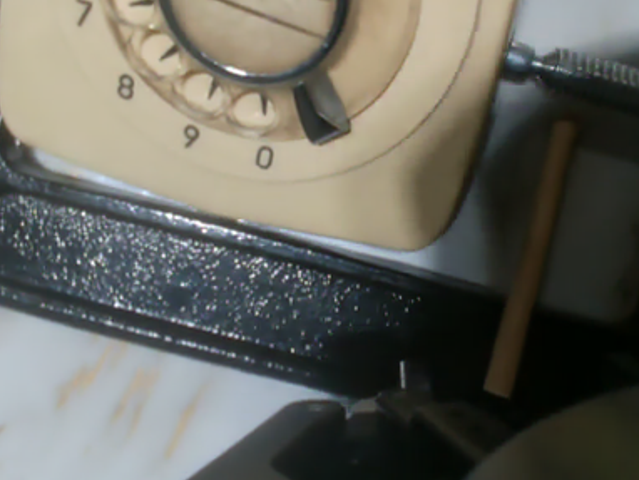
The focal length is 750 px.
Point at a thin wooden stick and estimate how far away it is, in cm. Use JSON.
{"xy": [511, 342], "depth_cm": 24.8}
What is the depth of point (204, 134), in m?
0.206
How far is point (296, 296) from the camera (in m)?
0.252
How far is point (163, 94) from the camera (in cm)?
20.1
